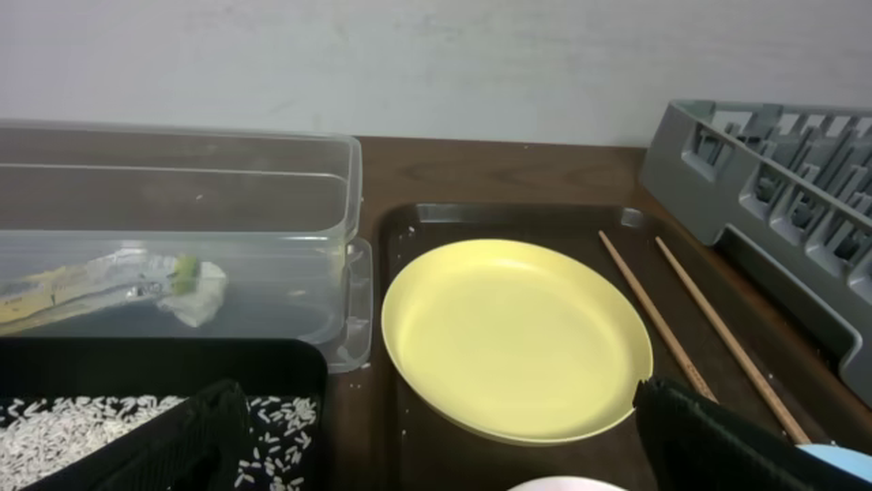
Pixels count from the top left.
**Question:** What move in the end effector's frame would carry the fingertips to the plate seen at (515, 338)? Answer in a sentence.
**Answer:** In the end effector's frame, the offset from the fingertips to the plate seen at (515, 338) is 5.6 cm right, 12.7 cm down and 18.5 cm forward.

